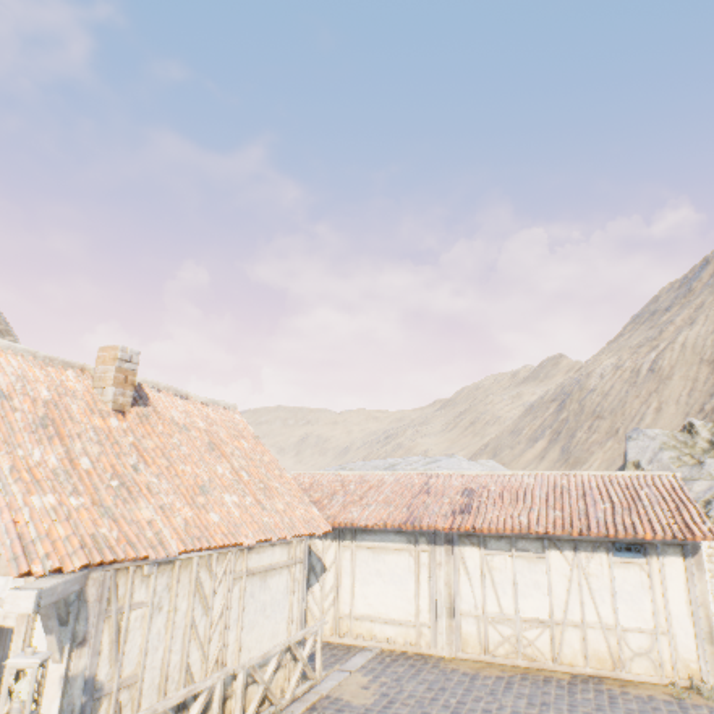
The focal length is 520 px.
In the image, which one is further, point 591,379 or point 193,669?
point 591,379

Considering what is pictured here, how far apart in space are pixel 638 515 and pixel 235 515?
9.29 meters

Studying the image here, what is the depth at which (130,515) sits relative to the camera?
7.48 m

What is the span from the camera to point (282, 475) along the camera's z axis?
12.8 metres

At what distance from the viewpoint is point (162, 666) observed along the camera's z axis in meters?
7.44

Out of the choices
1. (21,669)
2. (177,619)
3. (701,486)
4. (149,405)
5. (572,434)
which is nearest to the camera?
(21,669)

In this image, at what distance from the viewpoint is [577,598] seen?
12287mm

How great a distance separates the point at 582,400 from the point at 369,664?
57.1 metres

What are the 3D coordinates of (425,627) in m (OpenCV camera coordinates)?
(1.75, 6.85, 13.43)

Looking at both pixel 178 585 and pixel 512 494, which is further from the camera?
pixel 512 494

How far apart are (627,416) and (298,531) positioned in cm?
4882

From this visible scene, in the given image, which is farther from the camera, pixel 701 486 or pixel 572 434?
pixel 572 434

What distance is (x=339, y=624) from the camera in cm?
1424

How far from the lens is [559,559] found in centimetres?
1261

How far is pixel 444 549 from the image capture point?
13637mm

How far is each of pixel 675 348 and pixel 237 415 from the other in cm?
5651

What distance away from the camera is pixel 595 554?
40.5 ft

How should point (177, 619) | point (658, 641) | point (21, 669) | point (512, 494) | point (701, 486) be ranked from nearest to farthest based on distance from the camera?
point (21, 669), point (177, 619), point (658, 641), point (512, 494), point (701, 486)

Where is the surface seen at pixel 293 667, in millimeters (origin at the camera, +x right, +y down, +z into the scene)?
(-1248, 6212, 10695)

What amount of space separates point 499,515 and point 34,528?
10.3m

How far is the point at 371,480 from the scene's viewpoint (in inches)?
677

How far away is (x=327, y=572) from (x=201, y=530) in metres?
7.17

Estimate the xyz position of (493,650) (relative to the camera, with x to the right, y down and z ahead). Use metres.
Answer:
(3.29, 7.02, 12.68)
